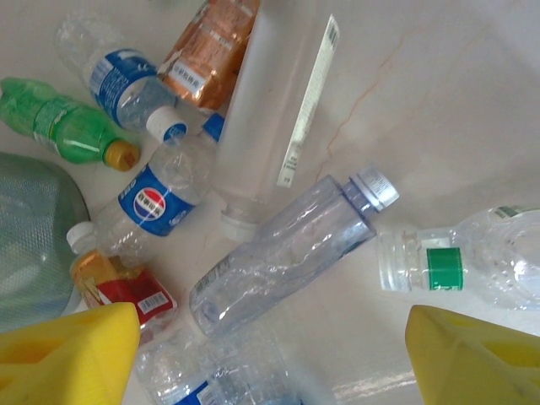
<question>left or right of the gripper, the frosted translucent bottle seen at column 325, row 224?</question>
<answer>Right.</answer>
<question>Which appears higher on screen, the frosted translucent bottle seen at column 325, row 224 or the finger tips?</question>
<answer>The frosted translucent bottle seen at column 325, row 224.</answer>
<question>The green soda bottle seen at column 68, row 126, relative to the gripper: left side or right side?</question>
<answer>Left.</answer>
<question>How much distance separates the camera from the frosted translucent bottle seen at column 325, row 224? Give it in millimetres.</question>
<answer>222mm.</answer>
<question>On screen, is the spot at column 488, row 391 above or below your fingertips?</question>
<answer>Below.</answer>
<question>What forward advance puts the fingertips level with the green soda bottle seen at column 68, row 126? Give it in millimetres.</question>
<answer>246mm.</answer>
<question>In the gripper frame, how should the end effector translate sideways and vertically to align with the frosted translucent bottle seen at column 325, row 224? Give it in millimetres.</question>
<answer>35mm right, 40mm down.</answer>
